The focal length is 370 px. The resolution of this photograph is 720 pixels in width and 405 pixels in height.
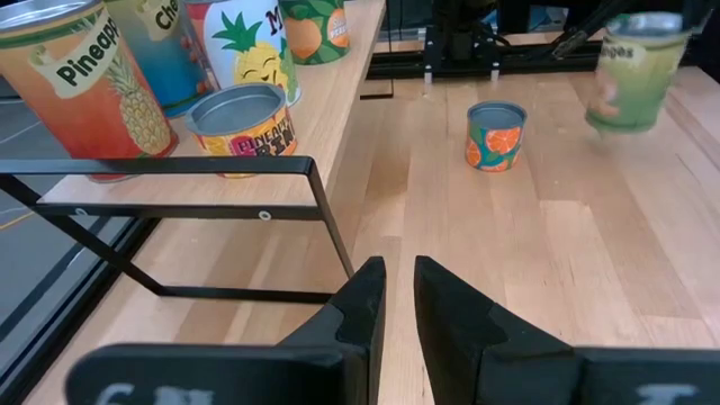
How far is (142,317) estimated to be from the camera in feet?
1.11

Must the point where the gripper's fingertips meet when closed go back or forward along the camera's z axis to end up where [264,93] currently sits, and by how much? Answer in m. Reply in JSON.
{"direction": "forward", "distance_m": 0.137}

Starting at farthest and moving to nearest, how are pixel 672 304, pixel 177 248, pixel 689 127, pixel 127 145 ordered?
pixel 689 127 → pixel 177 248 → pixel 672 304 → pixel 127 145

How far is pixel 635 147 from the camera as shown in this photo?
429 mm

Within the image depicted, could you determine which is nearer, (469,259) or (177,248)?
(469,259)

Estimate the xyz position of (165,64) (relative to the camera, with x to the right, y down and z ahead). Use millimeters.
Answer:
(-154, -111, 282)

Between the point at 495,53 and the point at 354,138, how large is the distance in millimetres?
290

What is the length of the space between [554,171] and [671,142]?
152 mm

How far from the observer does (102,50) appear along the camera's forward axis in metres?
0.21

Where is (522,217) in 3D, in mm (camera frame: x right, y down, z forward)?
(163, 11, 371)

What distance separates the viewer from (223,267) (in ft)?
1.21

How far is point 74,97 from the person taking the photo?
0.680 feet

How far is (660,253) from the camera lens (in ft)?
1.05

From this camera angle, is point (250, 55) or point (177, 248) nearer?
point (250, 55)

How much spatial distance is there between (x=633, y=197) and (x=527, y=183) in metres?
0.10

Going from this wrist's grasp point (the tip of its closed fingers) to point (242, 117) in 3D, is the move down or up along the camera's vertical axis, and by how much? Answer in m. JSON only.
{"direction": "up", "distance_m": 0.077}

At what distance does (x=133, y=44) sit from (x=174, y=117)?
2.33 inches

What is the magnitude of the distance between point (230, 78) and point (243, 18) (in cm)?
4.2

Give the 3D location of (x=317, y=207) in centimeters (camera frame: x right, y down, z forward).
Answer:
(-2.5, 0.1, 20.3)

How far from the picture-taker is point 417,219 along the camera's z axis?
15.18 inches

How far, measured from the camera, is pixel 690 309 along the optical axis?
0.28 metres

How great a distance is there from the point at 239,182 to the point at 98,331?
23.4cm

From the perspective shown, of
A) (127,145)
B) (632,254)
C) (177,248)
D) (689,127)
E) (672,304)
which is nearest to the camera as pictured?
(127,145)

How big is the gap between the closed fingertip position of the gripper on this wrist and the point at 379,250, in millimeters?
254

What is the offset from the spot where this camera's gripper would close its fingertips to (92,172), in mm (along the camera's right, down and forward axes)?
(-162, -38, 92)

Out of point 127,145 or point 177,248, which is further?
point 177,248

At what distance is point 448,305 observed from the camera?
0.243 feet
